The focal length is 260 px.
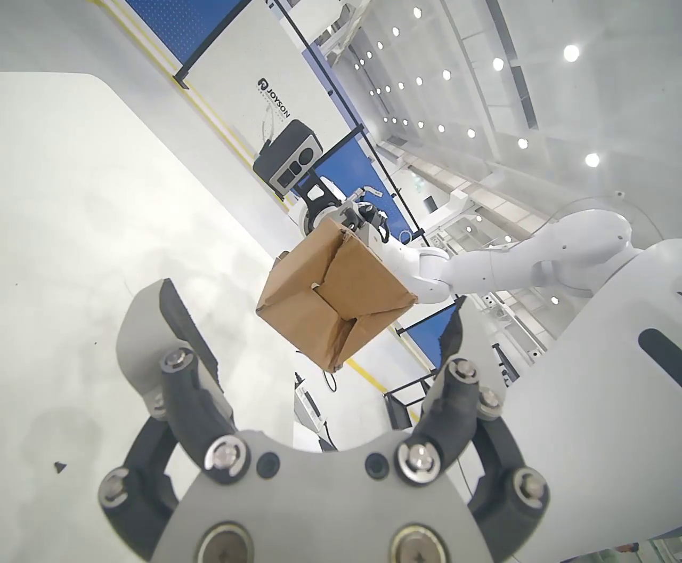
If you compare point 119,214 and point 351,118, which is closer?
point 119,214

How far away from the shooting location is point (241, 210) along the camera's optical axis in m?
2.050

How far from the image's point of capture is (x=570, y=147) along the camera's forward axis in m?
3.910

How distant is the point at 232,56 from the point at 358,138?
1.419 metres

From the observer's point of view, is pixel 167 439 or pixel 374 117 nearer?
pixel 167 439

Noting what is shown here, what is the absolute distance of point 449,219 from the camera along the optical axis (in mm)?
5408

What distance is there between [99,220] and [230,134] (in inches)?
109.49

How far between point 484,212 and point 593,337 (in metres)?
6.172

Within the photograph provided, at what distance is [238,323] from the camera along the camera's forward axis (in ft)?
1.362

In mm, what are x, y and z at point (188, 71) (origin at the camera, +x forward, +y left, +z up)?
(2227, 1267, 1986)

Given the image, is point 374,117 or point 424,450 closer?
point 424,450

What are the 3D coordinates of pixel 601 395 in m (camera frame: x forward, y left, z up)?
(0.248, -0.295, -0.117)

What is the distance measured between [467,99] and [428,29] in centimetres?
146.6

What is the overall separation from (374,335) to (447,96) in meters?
6.829

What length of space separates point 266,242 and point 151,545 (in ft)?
7.223

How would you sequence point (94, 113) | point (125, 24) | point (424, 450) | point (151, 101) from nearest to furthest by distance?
1. point (424, 450)
2. point (94, 113)
3. point (151, 101)
4. point (125, 24)

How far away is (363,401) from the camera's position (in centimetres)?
200.1

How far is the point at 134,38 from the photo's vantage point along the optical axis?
6.453 ft

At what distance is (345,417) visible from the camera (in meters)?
1.667

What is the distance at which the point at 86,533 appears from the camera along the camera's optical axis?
0.515 ft

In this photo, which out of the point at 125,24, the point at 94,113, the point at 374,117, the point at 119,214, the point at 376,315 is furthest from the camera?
the point at 374,117

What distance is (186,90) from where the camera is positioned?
231.8cm

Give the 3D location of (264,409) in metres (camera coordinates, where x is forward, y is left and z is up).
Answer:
(0.371, 0.090, -0.180)
